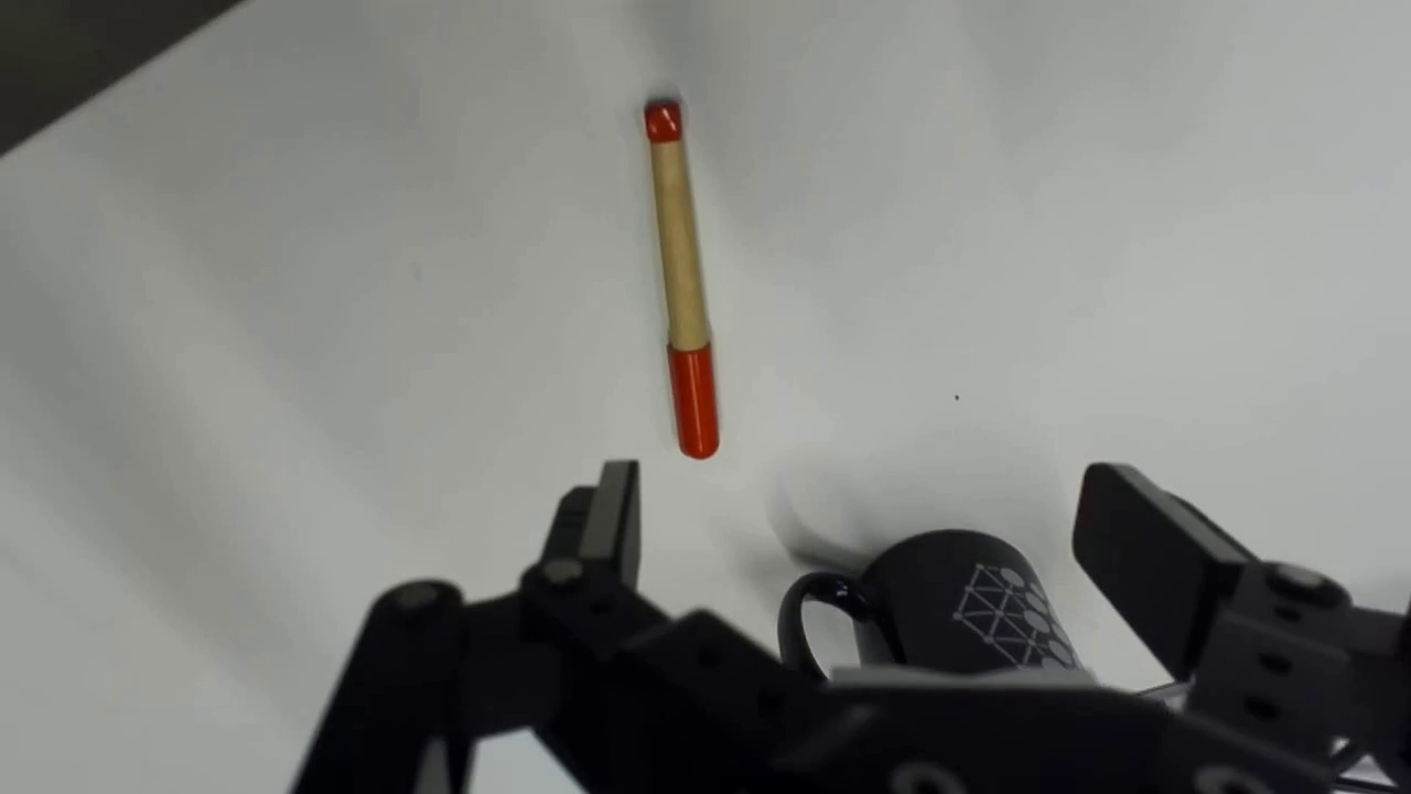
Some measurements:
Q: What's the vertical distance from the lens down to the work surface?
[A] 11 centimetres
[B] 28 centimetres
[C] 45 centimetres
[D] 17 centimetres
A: B
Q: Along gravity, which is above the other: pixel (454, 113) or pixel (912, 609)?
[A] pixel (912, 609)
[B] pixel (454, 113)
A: A
